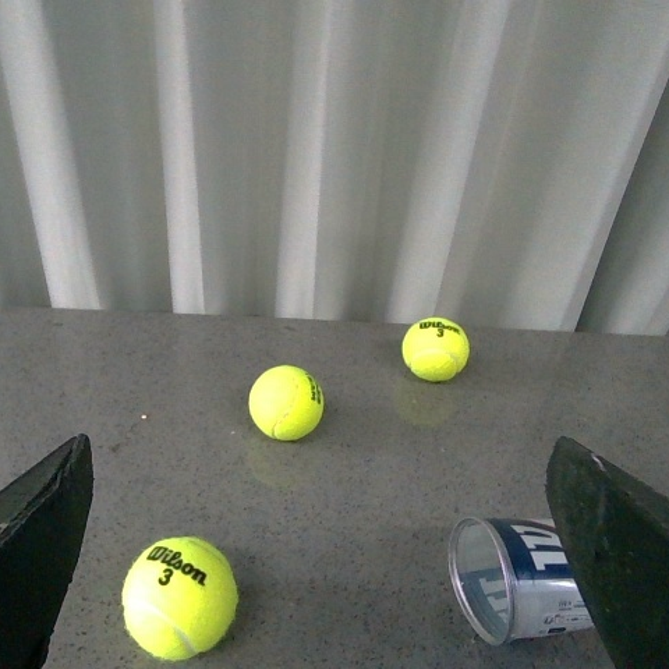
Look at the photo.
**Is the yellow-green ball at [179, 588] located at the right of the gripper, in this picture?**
no

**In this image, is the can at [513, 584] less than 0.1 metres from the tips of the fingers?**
no

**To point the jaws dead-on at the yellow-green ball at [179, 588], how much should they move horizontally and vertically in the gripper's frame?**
Move the gripper 5.6 centimetres left and 20.5 centimetres down.

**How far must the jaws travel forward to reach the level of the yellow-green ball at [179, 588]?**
Looks like 12.2 centimetres.

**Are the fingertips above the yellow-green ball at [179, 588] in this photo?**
Yes.

